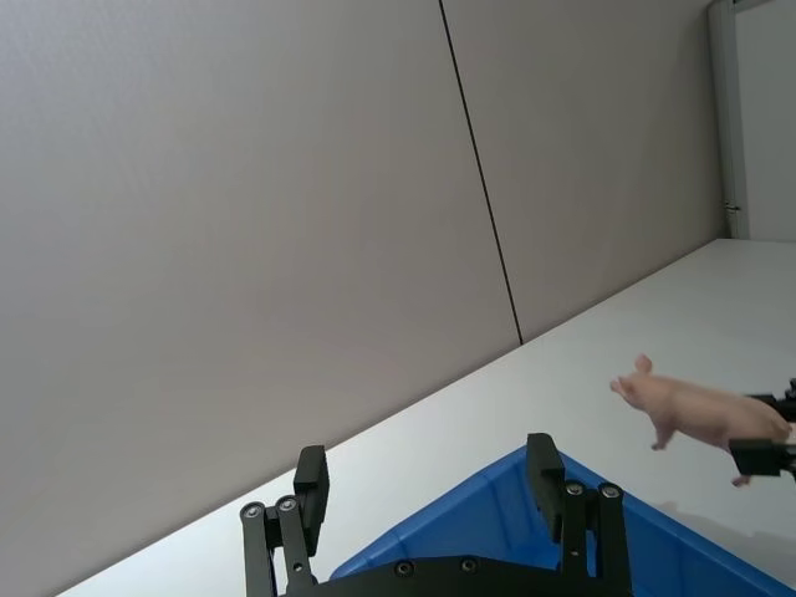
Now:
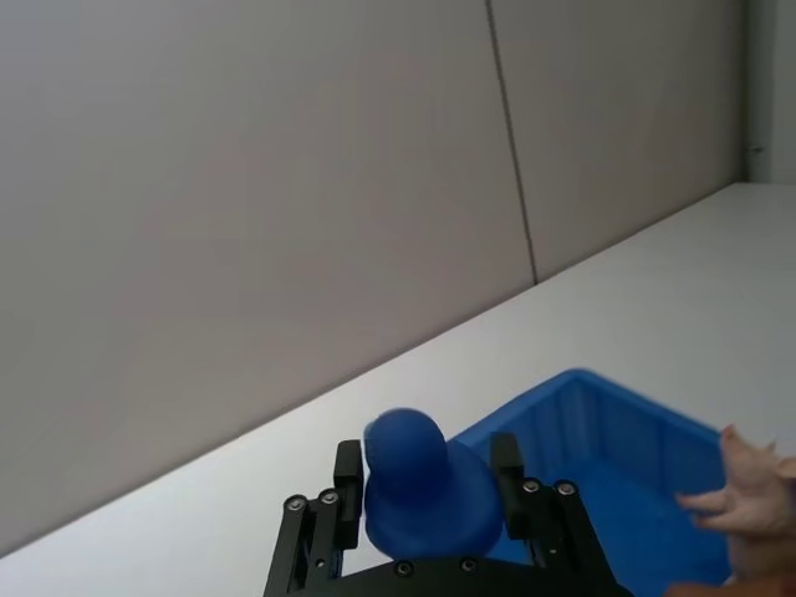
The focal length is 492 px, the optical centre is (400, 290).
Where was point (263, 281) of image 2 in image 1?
[252, 353]
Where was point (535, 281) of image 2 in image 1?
[520, 341]
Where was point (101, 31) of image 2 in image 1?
[107, 138]
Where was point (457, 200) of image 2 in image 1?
[439, 269]
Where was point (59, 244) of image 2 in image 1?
[63, 327]
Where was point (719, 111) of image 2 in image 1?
[695, 172]
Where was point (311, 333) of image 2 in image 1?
[299, 400]
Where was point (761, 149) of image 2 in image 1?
[738, 208]
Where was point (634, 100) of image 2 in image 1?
[610, 167]
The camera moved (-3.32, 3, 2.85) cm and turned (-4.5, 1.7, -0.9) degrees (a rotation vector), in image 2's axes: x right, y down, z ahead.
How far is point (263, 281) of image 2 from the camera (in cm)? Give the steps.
In image 1: (252, 353)
Lens distortion: small
With the camera's turn undone = (252, 353) rotated by (4.5, -1.7, 0.9) degrees = (236, 312)
Parallax in y = 312 - 281 = 31 px
Pixels from centre = 312 - 290 = 22 px
Depth = (focal length * move down - pixels from centre * move ahead) / parallax = (492 * 3 - 22 * 2.85) / 31 = (1476 - 62.7) / 31 = 1413.3 / 31 = 45.6 cm
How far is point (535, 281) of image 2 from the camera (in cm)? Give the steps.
In image 1: (520, 341)
Lens distortion: small
With the camera's turn undone = (520, 341) rotated by (4.5, -1.7, 0.9) degrees = (504, 304)
Parallax in x = 504 - 535 = -31 px
Pixels from centre = 504 - 400 = 104 px
Depth = (focal length * move right - pixels from centre * move ahead) / parallax = (492 * (-3.32) - 104 * 2.85) / (-31) = (-1633.44 - 296.4) / (-31) = -1929.84 / (-31) = 62.3 cm
